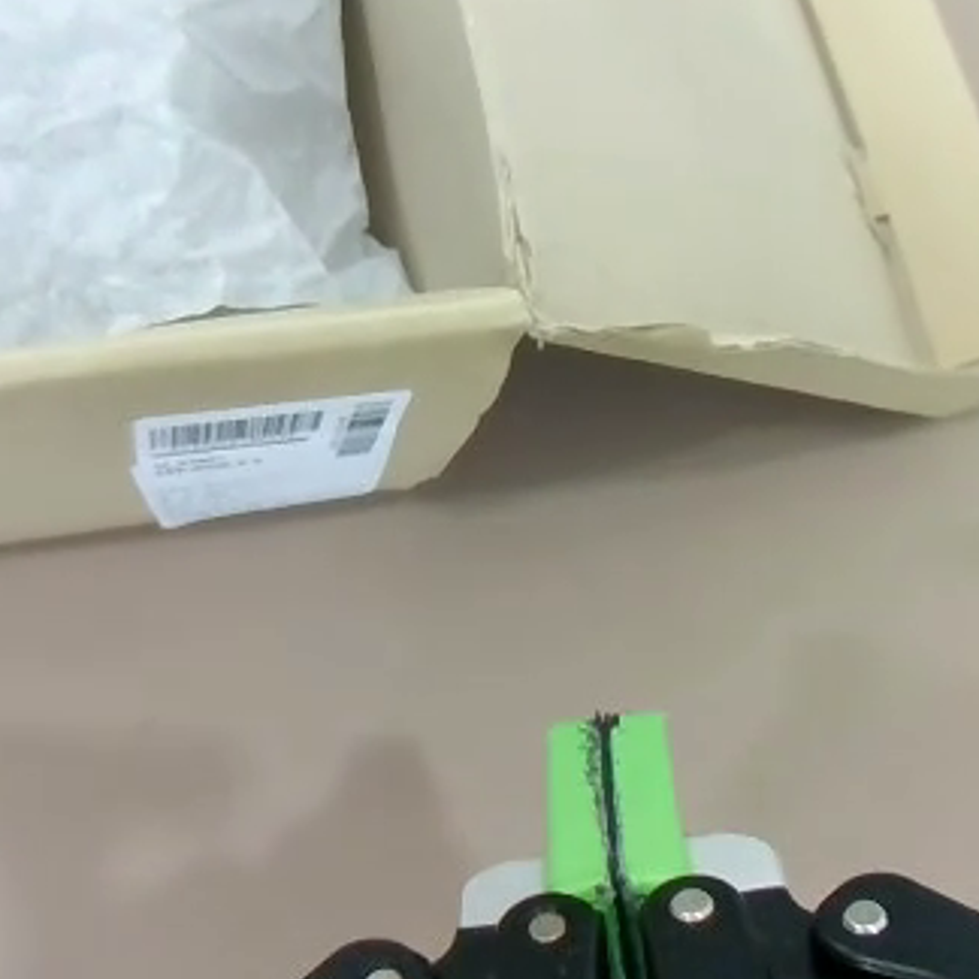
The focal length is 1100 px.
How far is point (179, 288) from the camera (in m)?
0.181
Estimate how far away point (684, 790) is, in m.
0.290
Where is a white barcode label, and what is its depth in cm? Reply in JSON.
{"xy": [264, 448], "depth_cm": 20.2}
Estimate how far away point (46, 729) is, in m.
0.246
